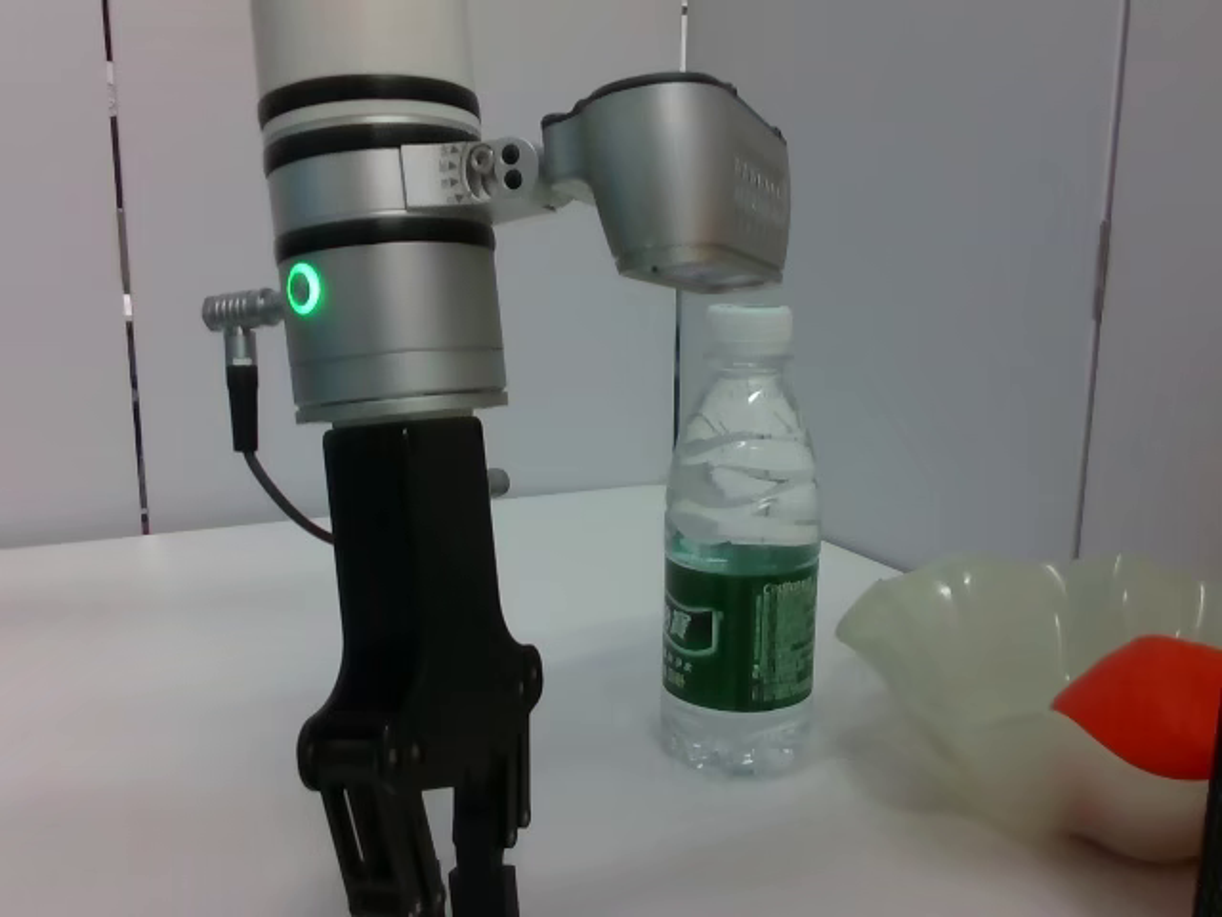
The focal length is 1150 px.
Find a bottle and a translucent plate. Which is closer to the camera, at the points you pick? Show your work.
Bottle: pixel (739, 491), depth ≈ 41.7 cm
Translucent plate: pixel (974, 640), depth ≈ 50.9 cm
Comparison: 41.7 < 50.9
Closer to the camera: bottle
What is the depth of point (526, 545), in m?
0.762
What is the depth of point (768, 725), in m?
0.436
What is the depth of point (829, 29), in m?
0.732
